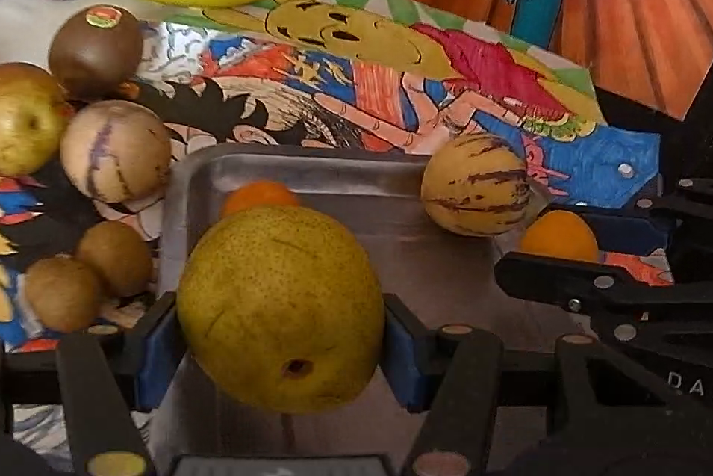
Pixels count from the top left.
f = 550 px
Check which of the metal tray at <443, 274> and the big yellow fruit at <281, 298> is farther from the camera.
The metal tray.

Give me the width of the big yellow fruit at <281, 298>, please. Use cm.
4.8 cm.

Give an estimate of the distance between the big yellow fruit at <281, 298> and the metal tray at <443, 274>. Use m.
0.147 m.

